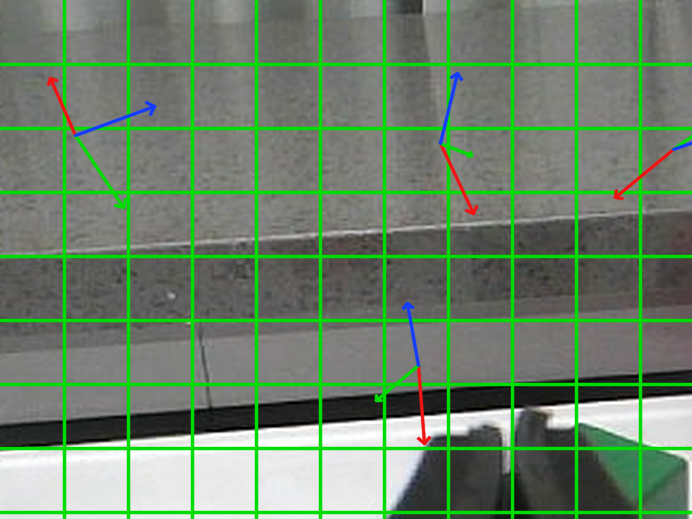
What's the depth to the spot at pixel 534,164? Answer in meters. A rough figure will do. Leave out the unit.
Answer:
0.61
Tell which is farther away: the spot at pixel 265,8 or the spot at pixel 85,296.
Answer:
spot at pixel 265,8
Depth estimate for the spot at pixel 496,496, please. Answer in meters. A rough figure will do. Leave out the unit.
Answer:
0.11
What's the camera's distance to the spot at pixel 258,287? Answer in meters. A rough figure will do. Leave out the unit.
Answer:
0.55
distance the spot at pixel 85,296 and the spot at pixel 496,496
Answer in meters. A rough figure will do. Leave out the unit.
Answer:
0.46
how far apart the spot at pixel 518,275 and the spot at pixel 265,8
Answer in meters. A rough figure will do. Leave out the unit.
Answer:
0.66
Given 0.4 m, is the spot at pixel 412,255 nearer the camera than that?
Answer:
nope
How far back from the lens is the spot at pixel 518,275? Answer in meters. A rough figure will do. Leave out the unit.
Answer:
0.54
